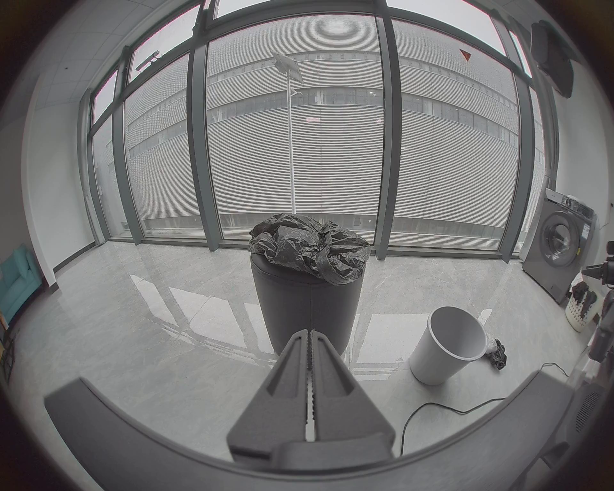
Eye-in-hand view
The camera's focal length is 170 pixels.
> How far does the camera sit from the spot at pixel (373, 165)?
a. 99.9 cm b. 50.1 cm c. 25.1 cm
a. 99.9 cm
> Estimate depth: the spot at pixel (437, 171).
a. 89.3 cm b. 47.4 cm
a. 89.3 cm
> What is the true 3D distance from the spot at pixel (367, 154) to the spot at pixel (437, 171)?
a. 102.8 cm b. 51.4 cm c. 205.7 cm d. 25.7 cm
b. 51.4 cm
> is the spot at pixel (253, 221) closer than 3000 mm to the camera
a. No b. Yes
b. Yes
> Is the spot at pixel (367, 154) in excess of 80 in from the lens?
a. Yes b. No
b. No
